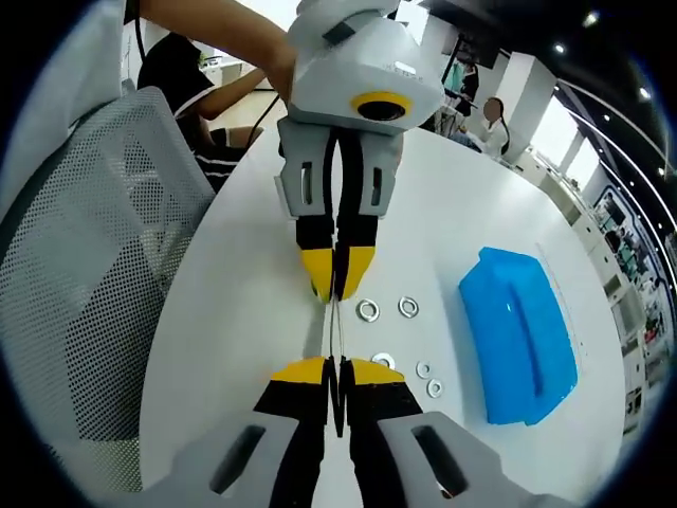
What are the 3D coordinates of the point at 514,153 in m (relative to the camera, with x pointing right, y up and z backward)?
(1.800, 1.084, -1.587)

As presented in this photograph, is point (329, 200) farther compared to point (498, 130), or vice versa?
point (498, 130)

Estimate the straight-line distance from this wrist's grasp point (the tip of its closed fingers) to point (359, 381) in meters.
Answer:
0.042

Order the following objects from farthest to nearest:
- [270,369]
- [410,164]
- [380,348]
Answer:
[410,164]
[380,348]
[270,369]

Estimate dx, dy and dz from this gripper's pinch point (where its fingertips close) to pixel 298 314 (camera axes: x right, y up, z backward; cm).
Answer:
(-3.5, 2.0, -3.9)

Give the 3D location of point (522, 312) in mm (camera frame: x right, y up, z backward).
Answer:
(228, -67, -205)

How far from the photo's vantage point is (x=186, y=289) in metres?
0.153

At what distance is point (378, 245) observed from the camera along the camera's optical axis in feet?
0.742

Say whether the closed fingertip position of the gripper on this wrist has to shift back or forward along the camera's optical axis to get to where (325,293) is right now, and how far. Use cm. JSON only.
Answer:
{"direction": "forward", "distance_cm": 3.6}

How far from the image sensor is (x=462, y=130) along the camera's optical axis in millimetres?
1706

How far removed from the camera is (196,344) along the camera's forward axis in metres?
0.130

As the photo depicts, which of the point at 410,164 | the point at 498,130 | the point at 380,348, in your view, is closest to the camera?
the point at 380,348

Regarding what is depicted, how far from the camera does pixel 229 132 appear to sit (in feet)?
2.548

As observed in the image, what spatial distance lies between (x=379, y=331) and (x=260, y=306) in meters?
0.094

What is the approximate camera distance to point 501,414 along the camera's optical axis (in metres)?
0.115

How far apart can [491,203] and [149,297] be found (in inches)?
21.60

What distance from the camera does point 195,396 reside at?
0.107m

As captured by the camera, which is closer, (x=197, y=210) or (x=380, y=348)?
(x=380, y=348)

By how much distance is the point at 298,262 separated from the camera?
0.193 m

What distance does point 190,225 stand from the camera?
8.19 inches

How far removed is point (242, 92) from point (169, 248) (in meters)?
0.576

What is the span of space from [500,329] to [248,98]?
13.972 feet

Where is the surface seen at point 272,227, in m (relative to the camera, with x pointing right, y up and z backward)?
(-0.066, 0.032, -0.213)

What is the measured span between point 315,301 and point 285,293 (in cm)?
2.5

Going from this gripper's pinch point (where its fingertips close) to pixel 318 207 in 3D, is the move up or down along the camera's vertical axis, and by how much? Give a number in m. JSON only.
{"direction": "up", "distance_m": 0.094}

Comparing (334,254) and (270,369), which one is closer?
(270,369)

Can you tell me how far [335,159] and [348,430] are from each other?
1.103 feet
